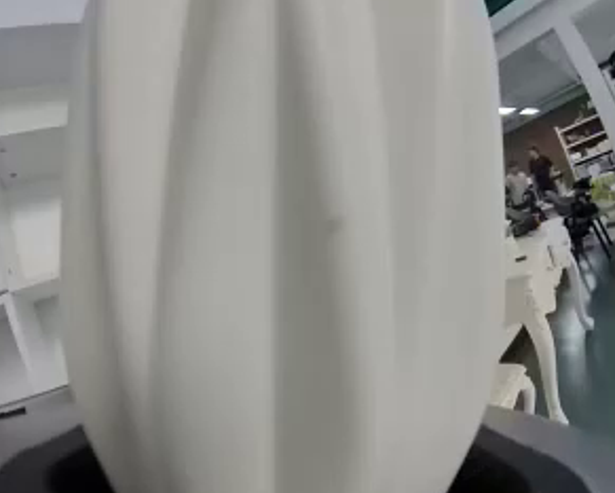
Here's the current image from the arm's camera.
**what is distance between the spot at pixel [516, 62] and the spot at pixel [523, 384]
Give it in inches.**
approx. 157.4 inches

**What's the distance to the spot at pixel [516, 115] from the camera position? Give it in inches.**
approx. 190.8 inches

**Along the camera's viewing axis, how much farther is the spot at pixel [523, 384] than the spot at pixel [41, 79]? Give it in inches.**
approx. 14.2 inches

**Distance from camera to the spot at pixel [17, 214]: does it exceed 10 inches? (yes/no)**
yes

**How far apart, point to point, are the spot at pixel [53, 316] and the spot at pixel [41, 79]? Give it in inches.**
approx. 26.1 inches

